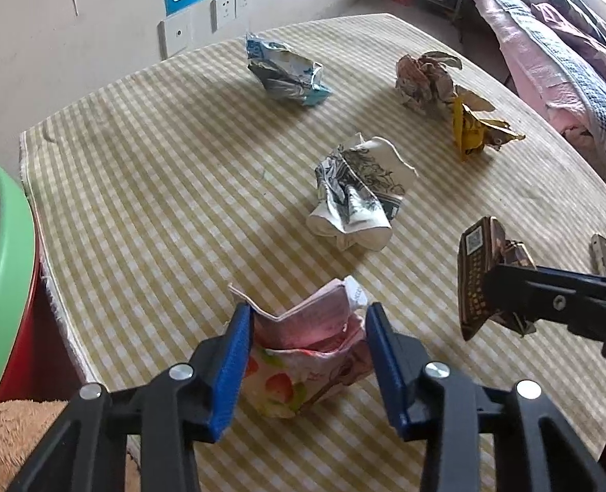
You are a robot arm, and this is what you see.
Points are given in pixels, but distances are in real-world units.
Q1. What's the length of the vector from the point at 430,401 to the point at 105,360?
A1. Roughly 14.9 cm.

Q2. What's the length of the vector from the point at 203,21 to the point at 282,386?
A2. Roughly 73.0 cm.

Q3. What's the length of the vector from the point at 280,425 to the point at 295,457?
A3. Roughly 1.8 cm.

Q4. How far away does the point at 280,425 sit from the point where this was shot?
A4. The camera is 13.2 cm from the point at 280,425.

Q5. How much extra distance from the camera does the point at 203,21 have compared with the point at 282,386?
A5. Roughly 43.2 cm.

